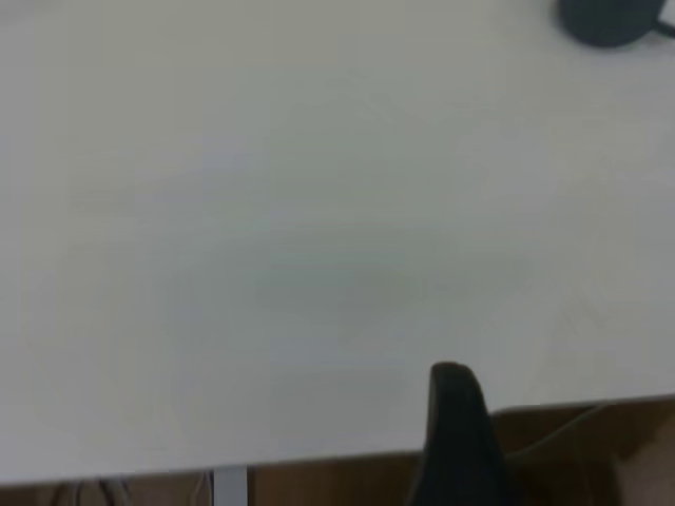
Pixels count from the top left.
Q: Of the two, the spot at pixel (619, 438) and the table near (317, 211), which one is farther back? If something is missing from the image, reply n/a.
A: spot at pixel (619, 438)
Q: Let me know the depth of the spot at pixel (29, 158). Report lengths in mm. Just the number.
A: 577
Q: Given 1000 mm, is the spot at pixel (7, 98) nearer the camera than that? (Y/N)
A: Y.
